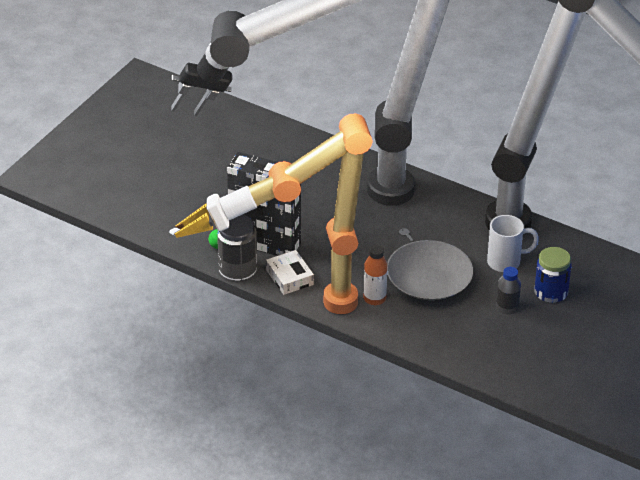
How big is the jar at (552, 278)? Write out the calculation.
True span ≈ 11.5 cm
Opposite edges: (550, 301), (556, 247)
Apparent span = √((556 - 550)² + (301 - 247)²) = 54 px
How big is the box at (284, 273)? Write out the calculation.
True span ≈ 8.0 cm
Opposite edges: (272, 278), (307, 266)
Apparent span = √((307 - 272)² + (278 - 266)²) = 37 px
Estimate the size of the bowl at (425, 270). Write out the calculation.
True span ≈ 18.2 cm
Opposite edges: (387, 270), (472, 270)
Apparent span = 472 - 387 = 85 px
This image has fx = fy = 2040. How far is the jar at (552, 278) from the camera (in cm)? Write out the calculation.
Depth = focal length · true span / apparent span = 2040 · 11.5 / 54 = 434.4 cm
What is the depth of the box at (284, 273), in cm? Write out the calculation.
Depth = focal length · true span / apparent span = 2040 · 8.0 / 37 = 441.1 cm
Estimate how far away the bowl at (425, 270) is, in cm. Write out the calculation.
Depth = focal length · true span / apparent span = 2040 · 18.2 / 85 = 436.8 cm
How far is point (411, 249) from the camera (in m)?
4.40
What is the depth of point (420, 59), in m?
4.30
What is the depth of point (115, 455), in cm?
495.3
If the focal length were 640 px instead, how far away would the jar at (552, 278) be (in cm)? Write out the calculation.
Depth = focal length · true span / apparent span = 640 · 11.5 / 54 = 136.3 cm
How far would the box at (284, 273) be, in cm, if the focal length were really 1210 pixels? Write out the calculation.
Depth = focal length · true span / apparent span = 1210 · 8.0 / 37 = 261.6 cm
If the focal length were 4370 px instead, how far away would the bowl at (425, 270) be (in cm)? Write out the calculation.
Depth = focal length · true span / apparent span = 4370 · 18.2 / 85 = 935.7 cm
